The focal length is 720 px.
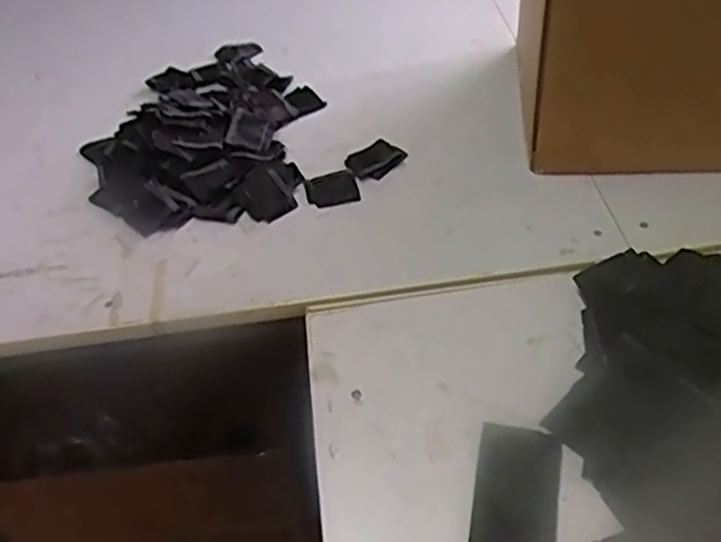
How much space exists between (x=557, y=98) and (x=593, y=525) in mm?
406

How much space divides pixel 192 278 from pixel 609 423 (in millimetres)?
402

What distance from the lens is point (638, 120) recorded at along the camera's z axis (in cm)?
72.1

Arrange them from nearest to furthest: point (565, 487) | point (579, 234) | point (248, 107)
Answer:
point (565, 487), point (579, 234), point (248, 107)

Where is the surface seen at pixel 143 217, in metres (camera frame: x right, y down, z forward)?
(-0.233, -0.057, 0.772)

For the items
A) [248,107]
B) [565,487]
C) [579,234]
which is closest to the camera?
[565,487]

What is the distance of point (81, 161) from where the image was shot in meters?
0.93

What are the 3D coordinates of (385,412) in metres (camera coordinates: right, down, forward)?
(0.019, 0.109, 0.554)

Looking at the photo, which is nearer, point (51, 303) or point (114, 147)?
point (51, 303)

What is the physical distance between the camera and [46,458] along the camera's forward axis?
0.94 meters

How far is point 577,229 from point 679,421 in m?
0.24

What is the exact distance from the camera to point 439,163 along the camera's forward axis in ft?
2.58

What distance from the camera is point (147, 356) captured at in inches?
29.86

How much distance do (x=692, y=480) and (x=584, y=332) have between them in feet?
0.49

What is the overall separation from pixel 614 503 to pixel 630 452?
3.7 cm

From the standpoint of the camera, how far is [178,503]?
0.91m

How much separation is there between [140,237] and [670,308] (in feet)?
1.71

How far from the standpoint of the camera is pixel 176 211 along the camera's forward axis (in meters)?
0.76

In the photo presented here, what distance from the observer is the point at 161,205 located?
2.549 feet

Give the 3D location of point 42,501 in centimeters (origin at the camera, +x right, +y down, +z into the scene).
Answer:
(-38.9, 28.2, 87.9)

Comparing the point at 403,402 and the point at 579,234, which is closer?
the point at 403,402

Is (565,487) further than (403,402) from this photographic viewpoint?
No

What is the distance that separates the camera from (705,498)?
45.6 cm
